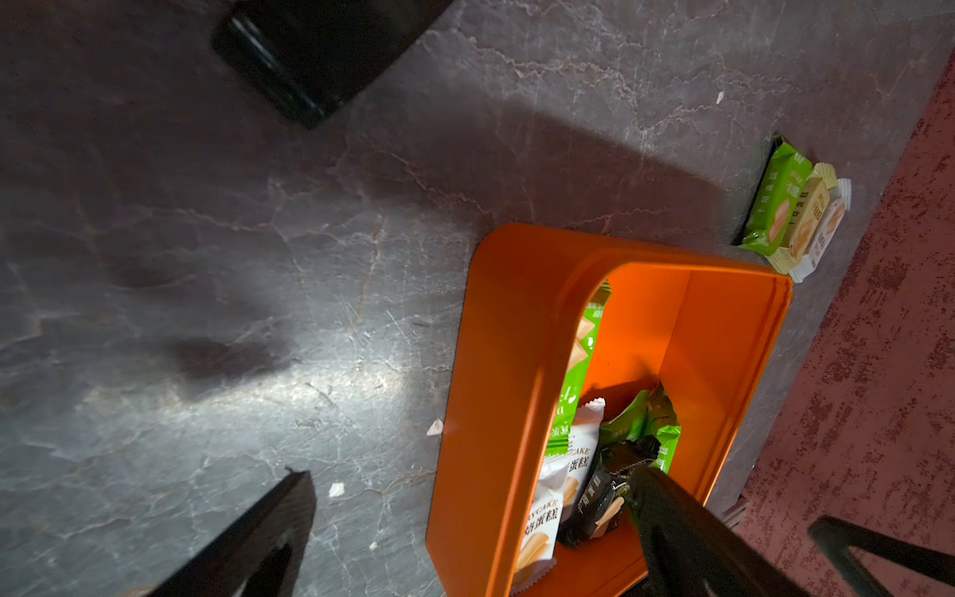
Prompt: Always grabbing the leftmost remaining item in view, which of the white packet at x=585, y=430 or the green packet at x=787, y=170 gets picked second?
Response: the green packet

Prompt: If you trim the photo inward from its right edge, which gets cut off first, the green packet at x=787, y=170 or the white packet at x=585, y=430?
Response: the green packet

Prompt: Turn the image a quarter turn anticlockwise: which of the white packet at x=585, y=430 or the green packet at x=787, y=170 is then nearer the left-hand edge?
Response: the green packet

